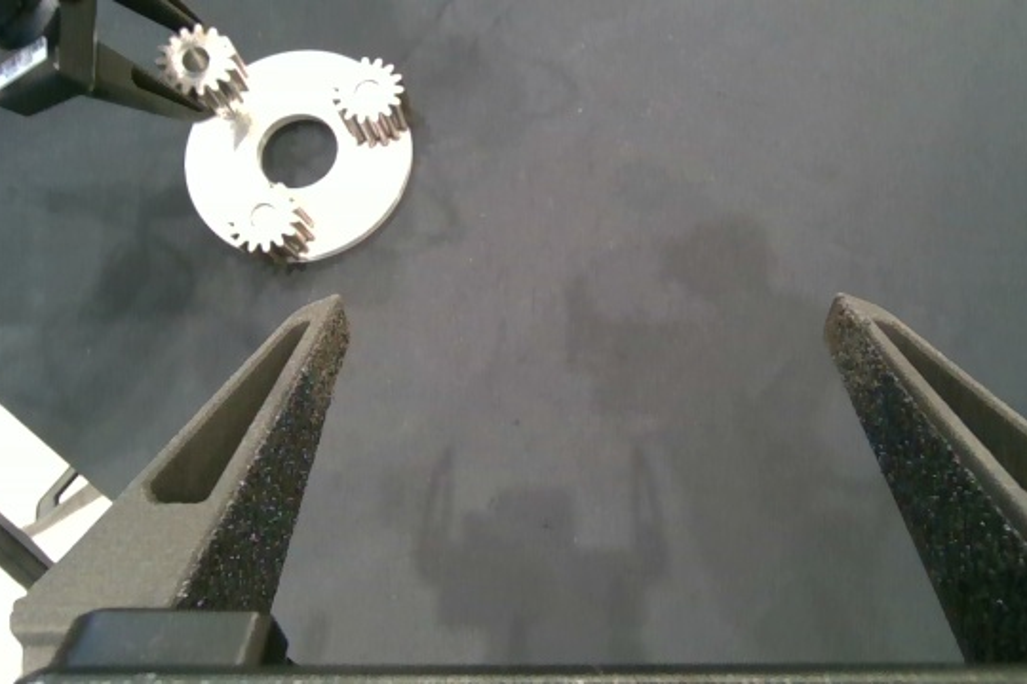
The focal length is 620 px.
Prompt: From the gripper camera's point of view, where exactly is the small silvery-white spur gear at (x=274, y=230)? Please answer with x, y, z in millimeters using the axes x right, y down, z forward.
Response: (-144, -64, 349)

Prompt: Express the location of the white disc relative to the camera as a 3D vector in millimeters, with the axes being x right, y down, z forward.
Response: (-105, -83, 364)

